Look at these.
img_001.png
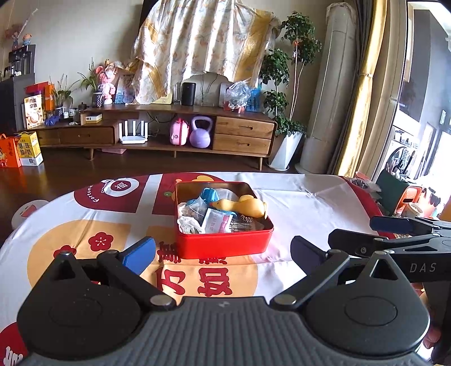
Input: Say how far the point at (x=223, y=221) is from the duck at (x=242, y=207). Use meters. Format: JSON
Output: {"estimate_m": 0.05}
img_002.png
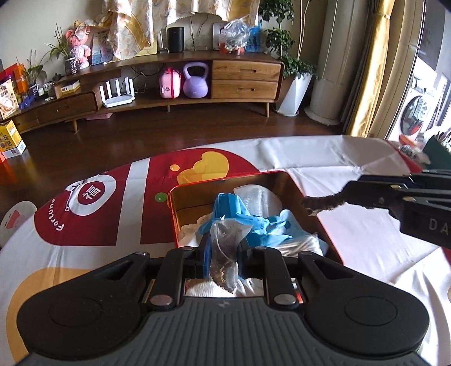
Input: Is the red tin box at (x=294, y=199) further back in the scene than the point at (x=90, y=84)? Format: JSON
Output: {"estimate": false}
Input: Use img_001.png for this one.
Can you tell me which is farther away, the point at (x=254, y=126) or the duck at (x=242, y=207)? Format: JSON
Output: {"estimate": "point at (x=254, y=126)"}
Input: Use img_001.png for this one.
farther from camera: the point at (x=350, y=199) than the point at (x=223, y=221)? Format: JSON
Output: {"estimate": true}
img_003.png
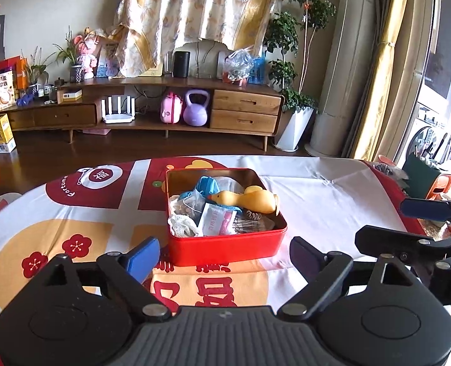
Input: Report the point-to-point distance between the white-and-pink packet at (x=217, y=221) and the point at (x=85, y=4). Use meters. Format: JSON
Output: {"estimate_m": 2.03}
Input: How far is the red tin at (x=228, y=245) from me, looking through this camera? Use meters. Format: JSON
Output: {"estimate_m": 0.33}
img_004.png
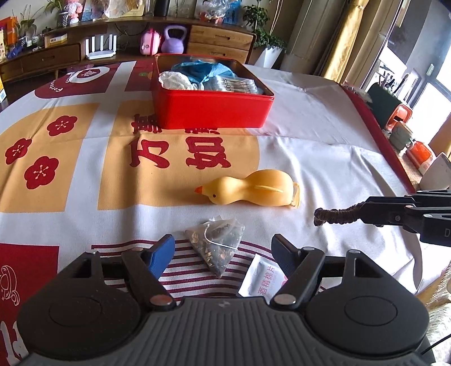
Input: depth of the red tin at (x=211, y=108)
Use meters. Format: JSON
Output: {"estimate_m": 0.29}
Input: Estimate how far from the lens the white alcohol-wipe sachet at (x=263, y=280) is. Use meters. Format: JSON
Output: {"estimate_m": 0.17}
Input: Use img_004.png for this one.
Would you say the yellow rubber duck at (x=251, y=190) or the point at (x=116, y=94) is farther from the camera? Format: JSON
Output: {"estimate": "point at (x=116, y=94)"}
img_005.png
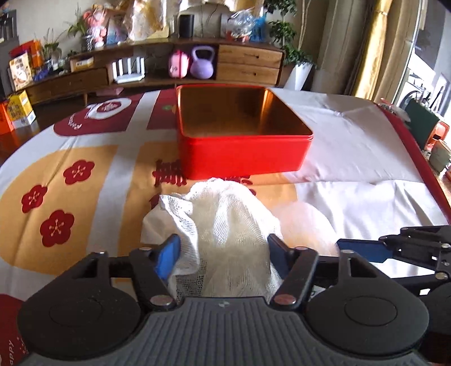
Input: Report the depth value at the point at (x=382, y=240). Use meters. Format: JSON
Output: {"estimate_m": 0.14}
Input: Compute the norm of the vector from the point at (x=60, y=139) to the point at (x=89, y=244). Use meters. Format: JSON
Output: {"estimate_m": 0.27}
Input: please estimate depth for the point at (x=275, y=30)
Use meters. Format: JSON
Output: {"estimate_m": 1.37}
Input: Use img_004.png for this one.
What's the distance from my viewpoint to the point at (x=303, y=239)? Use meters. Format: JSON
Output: {"estimate_m": 0.22}
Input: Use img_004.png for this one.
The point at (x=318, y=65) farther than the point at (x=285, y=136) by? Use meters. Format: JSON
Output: {"estimate_m": 1.14}
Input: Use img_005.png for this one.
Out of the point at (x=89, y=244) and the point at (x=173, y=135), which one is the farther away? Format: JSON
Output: {"estimate": "point at (x=173, y=135)"}
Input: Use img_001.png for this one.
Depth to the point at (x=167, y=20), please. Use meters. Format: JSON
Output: {"estimate_m": 1.33}
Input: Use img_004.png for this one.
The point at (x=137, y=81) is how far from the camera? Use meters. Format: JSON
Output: {"estimate_m": 0.37}
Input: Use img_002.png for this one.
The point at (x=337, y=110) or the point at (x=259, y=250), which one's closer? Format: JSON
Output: {"estimate": "point at (x=259, y=250)"}
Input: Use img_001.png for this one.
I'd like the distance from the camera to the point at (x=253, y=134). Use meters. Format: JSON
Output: {"estimate_m": 1.73}
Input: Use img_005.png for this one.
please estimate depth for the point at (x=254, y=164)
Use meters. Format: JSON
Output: {"estimate_m": 0.27}
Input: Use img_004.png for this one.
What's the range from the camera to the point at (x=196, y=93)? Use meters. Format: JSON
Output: {"estimate_m": 0.26}
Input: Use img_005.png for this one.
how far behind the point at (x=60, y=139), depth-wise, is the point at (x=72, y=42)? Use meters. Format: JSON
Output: {"estimate_m": 0.84}
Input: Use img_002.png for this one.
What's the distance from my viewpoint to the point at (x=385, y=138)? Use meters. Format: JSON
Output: {"estimate_m": 1.42}
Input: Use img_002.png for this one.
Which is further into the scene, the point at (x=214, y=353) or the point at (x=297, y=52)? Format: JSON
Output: {"estimate": "point at (x=297, y=52)"}
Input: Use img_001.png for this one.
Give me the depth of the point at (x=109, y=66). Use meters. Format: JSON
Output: {"estimate_m": 1.46}
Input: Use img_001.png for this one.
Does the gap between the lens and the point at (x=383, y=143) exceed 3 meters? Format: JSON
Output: {"estimate": false}
